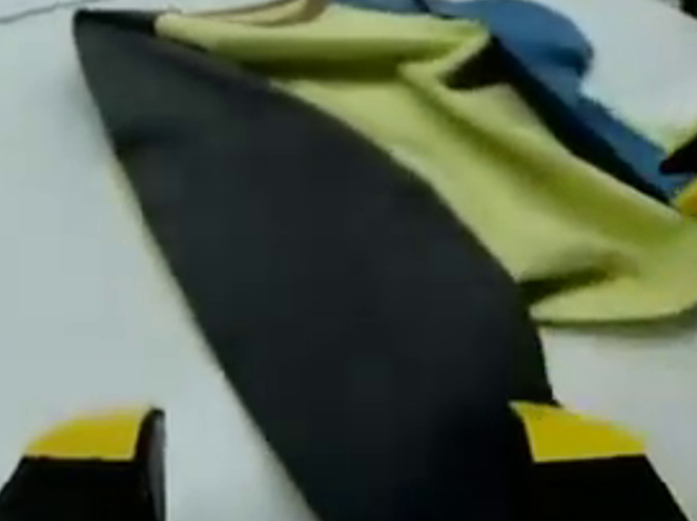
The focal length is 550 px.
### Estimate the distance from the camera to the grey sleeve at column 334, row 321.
17.6 centimetres

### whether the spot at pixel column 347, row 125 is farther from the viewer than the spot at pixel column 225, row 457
yes

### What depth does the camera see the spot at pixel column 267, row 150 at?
23.2 centimetres

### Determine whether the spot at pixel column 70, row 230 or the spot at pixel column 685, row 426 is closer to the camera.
the spot at pixel column 685, row 426

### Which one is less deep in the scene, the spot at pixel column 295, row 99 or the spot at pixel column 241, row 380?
the spot at pixel column 241, row 380

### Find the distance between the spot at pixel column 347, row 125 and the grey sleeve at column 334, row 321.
11.2 centimetres

